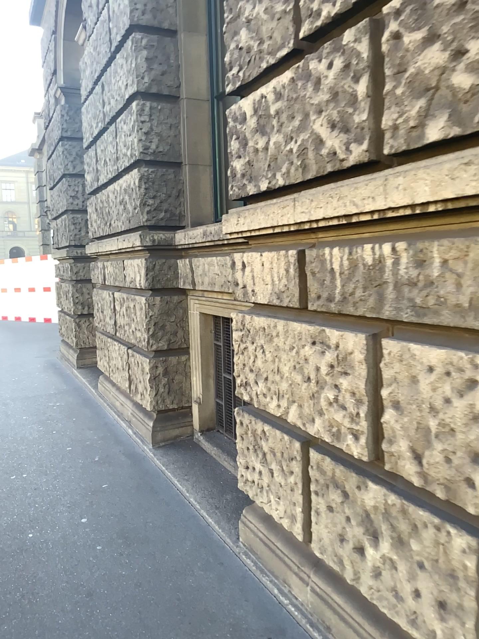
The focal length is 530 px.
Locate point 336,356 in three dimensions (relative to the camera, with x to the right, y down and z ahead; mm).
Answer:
(361, 163, 1943)

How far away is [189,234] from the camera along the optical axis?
4.05 meters

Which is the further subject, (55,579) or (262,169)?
(55,579)

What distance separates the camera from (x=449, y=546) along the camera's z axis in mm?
1509

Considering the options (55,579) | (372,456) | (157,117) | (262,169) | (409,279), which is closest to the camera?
(409,279)

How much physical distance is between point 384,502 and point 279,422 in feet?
2.32

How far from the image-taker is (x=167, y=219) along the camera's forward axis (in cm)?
430

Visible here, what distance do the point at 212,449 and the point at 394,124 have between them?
3.03m

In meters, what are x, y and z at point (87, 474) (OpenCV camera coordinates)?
(-1.12, 1.20, 3.93)

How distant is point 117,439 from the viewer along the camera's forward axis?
467 cm

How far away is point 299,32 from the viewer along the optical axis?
2.06 meters

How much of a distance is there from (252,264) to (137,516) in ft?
5.84

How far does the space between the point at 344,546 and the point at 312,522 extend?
21cm

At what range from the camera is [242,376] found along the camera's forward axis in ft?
8.71

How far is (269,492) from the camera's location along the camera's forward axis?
2.52 metres

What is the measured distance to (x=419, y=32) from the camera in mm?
1499

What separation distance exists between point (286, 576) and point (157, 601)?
61 centimetres

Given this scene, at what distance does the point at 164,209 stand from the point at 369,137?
2774 mm

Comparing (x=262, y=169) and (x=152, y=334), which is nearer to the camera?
(x=262, y=169)

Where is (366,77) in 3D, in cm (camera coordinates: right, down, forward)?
(42, -77, 173)

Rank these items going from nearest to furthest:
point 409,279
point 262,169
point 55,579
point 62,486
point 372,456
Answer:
point 409,279 < point 372,456 < point 262,169 < point 55,579 < point 62,486

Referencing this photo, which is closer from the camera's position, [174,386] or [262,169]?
[262,169]

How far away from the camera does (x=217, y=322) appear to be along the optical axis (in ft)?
13.9
